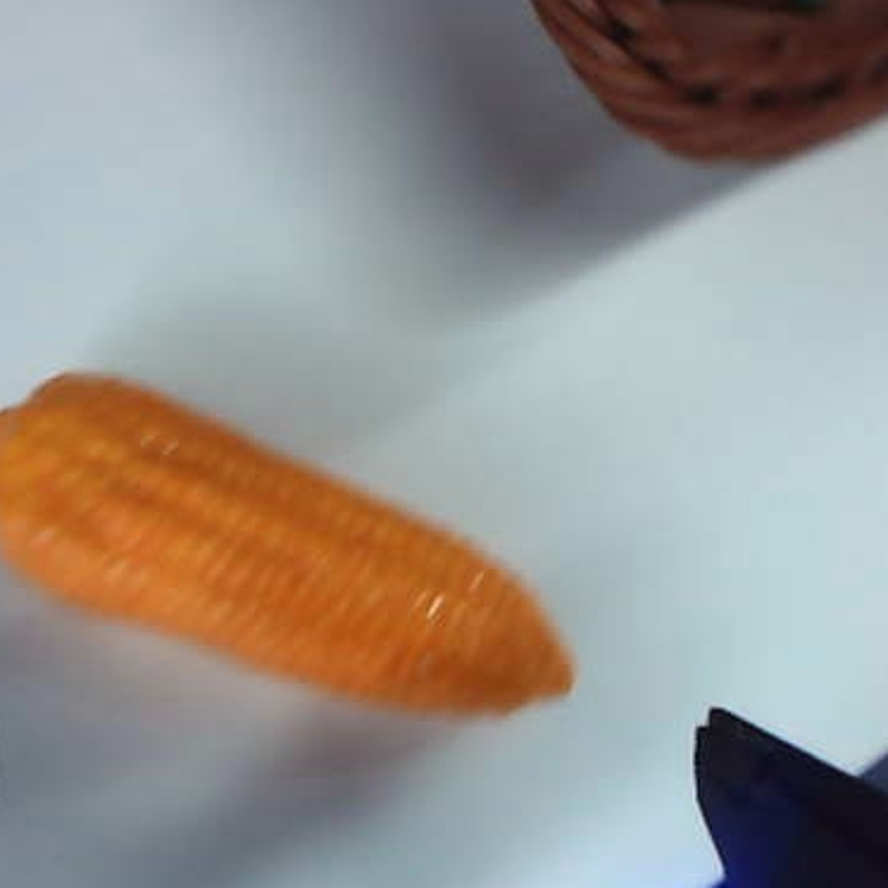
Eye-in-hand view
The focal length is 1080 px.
Before grasping the orange corn near <158, 520>, does the gripper need to go left? Write 1 for yes and 0 for no.
=> 1
Going 20 cm along the direction the fingers point: short of the orange corn near <158, 520> still? Write 1 for yes and 0 for no.
=> 0
